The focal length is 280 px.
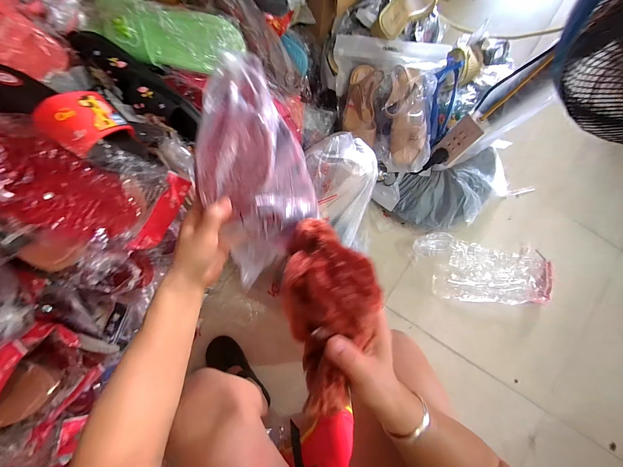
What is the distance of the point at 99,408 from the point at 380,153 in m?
0.72

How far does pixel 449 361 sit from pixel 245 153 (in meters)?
0.88

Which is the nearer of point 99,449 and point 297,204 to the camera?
point 99,449

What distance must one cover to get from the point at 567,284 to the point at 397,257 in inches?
22.96

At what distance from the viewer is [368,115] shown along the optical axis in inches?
27.70

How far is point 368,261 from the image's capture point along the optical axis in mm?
276

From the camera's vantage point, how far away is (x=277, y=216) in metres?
0.36

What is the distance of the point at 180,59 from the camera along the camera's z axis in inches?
21.66

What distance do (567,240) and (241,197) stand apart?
1.14 m

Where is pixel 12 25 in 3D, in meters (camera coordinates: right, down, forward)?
(-0.443, -0.308, 0.410)

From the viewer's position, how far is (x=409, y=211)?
2.786ft

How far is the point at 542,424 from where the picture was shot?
863 millimetres

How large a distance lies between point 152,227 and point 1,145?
18.4cm

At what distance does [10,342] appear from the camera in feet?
1.16

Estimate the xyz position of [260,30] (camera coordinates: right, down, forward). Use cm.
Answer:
(-10.6, -41.8, 56.8)

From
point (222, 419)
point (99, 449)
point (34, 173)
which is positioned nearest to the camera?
point (99, 449)

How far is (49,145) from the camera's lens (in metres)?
0.33

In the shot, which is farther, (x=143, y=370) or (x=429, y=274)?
(x=429, y=274)

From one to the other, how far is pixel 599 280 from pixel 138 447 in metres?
1.18

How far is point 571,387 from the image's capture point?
0.95 m

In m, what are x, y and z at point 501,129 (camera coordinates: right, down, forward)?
(0.427, -0.234, 0.621)

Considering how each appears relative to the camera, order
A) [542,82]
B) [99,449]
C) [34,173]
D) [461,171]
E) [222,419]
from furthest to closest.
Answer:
[461,171] → [542,82] → [222,419] → [34,173] → [99,449]
